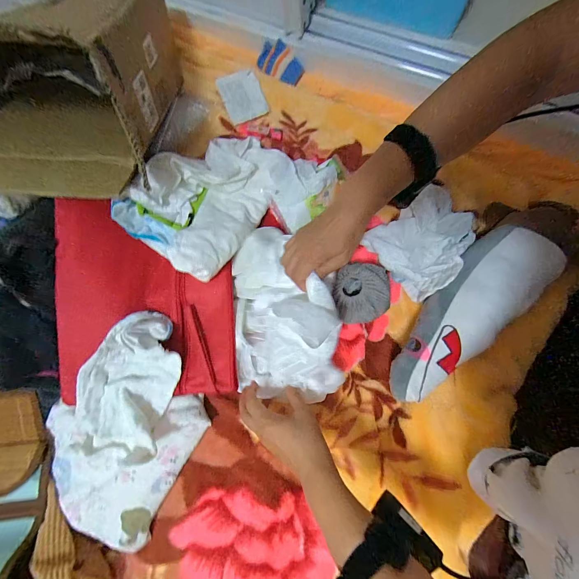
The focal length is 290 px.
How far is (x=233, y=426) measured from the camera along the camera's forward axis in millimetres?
431

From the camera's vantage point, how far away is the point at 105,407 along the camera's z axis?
40.2 centimetres

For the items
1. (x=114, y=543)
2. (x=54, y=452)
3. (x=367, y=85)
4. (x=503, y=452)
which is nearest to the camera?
(x=503, y=452)

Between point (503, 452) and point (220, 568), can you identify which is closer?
point (503, 452)

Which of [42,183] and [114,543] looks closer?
[114,543]

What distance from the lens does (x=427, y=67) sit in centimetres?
49.0

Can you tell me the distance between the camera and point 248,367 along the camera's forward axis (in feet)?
1.35

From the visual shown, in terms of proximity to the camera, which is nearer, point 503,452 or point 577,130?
point 503,452

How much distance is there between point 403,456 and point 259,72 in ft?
2.27

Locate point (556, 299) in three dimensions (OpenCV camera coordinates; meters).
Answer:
(0.383, 0.014, 0.413)

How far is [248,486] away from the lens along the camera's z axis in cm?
42.0

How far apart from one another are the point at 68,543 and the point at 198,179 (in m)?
0.54

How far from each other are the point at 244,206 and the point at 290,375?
276 millimetres

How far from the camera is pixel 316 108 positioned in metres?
0.53

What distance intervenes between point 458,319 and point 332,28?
0.54 meters

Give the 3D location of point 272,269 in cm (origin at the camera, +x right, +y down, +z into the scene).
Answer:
(-2.4, -2.8, 41.8)

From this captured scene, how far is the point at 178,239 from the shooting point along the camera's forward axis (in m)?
0.40

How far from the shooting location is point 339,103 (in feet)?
1.72

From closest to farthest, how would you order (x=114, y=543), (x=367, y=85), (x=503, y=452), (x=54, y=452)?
(x=503, y=452) < (x=114, y=543) < (x=54, y=452) < (x=367, y=85)

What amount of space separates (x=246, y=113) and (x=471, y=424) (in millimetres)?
619

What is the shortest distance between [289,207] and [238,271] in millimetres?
134

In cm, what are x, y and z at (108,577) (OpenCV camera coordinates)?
(-24.3, 38.7, 38.6)

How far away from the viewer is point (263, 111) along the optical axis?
53.4cm
